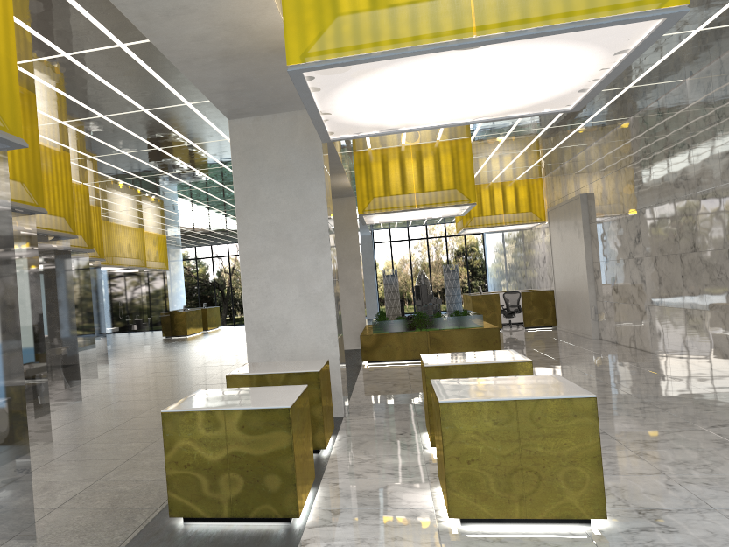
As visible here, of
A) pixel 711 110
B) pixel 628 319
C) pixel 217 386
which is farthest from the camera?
pixel 628 319

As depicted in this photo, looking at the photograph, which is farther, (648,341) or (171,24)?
(648,341)

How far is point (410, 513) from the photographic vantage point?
24.6 feet

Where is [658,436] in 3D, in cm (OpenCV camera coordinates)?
(368, 211, 1075)

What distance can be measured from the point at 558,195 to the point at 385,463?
21.6 meters

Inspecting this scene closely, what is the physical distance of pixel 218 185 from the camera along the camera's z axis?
80.6 ft

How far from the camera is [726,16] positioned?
42.6 feet

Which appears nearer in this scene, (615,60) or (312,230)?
(615,60)

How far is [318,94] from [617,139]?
16.2 meters

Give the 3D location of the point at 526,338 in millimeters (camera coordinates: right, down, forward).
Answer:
(5313, 2221, 27385)

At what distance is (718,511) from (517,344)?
17801mm

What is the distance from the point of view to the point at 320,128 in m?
8.98

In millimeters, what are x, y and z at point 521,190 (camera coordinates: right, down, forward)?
(5954, -3269, 31719)

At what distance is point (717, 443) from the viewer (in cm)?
1024

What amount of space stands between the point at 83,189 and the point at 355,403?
1166 cm

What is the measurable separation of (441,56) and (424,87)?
3.25 ft

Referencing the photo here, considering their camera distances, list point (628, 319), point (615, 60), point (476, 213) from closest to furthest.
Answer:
point (615, 60) < point (628, 319) < point (476, 213)

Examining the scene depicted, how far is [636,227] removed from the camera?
2104cm

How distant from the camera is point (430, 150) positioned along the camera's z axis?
21.0m

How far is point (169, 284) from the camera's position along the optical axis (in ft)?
160

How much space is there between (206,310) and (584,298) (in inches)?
1050

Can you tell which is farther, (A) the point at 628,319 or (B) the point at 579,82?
(A) the point at 628,319

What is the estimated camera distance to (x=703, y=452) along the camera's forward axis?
9.75 m
